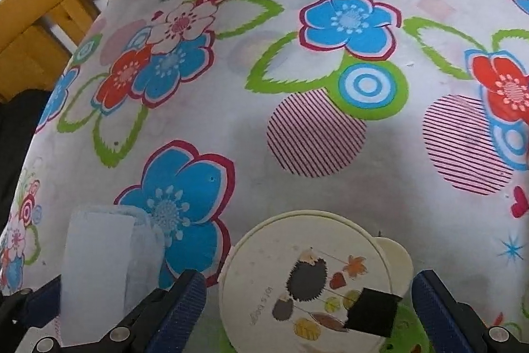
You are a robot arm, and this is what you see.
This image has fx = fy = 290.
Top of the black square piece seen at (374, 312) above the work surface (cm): 2
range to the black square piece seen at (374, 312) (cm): 11
